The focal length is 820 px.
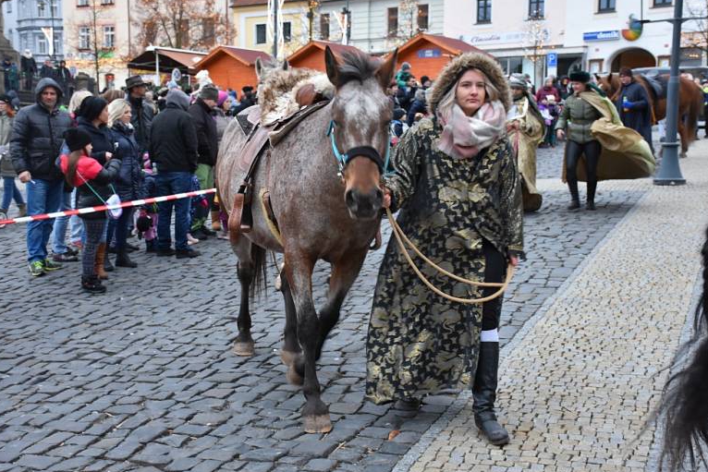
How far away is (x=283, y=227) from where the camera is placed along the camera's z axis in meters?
5.12

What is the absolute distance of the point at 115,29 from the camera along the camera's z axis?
67.9 meters

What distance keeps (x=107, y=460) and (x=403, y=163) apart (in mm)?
2307

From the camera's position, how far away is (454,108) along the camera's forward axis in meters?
4.55

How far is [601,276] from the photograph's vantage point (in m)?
8.29

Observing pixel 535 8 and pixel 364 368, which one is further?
pixel 535 8

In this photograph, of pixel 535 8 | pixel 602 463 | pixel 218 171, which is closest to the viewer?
pixel 602 463

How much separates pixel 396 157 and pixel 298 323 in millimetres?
1205

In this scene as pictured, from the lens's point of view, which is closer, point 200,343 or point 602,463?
point 602,463

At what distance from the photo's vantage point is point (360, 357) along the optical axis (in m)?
6.24

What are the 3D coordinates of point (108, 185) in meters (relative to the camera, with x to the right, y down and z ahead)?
(-2.70, -0.56, 9.04)

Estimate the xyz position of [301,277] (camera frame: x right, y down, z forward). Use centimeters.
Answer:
(-32, 25, 503)

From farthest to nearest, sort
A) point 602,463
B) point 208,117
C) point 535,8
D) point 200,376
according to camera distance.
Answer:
point 535,8
point 208,117
point 200,376
point 602,463

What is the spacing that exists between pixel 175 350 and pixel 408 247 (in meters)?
2.64

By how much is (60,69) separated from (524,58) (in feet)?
95.8

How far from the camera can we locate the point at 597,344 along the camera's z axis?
6.15 meters

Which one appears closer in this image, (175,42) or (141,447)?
(141,447)

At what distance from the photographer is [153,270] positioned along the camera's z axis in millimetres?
9791

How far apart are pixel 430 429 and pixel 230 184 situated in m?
2.75

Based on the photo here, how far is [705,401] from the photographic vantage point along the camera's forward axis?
7.51 feet

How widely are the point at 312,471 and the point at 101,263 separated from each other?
5.52m

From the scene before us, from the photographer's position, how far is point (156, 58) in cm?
3091

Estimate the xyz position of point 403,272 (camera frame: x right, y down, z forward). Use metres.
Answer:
(0.29, 0.21, 4.78)
